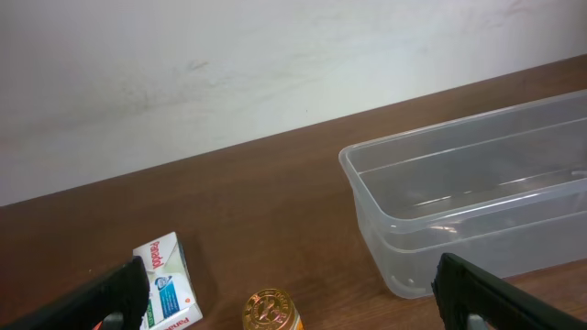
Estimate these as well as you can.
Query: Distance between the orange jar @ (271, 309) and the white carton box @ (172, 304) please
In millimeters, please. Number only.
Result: 109
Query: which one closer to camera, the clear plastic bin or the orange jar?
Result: orange jar
